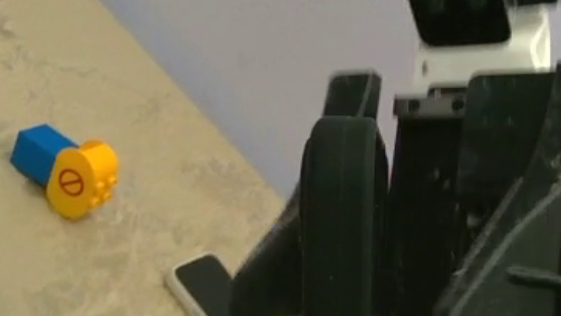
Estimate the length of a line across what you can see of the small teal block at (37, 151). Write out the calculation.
True size ≈ 4.3 cm
Opposite edges: (22, 171), (54, 130)
Size in the image = √((54 − 22)² + (171 − 130)²) = 52 px
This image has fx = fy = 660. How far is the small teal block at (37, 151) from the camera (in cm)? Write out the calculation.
Distance from the camera = focal length × true size / size in the image = 660 × 4.3 / 52 = 54.6 cm
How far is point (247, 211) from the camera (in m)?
0.763
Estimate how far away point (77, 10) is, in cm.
76.3
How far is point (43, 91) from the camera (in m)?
0.634
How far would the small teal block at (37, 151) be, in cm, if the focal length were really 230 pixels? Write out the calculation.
Distance from the camera = focal length × true size / size in the image = 230 × 4.3 / 52 = 19.0 cm
